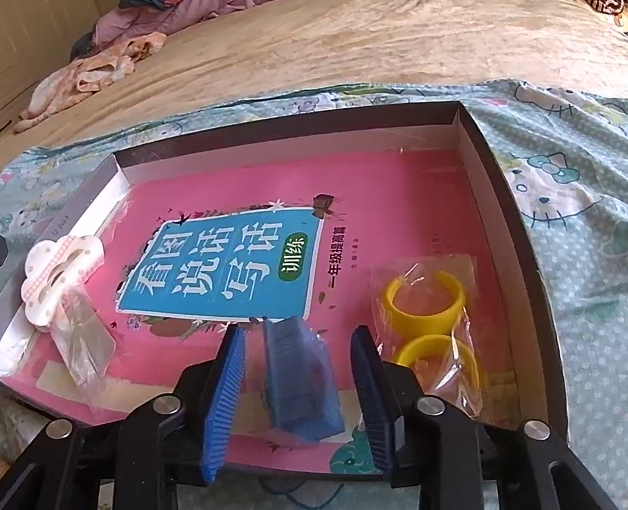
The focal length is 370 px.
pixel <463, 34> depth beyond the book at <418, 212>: 258 millimeters.
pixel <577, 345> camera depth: 127 millimeters.
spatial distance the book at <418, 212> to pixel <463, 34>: 449 millimeters.
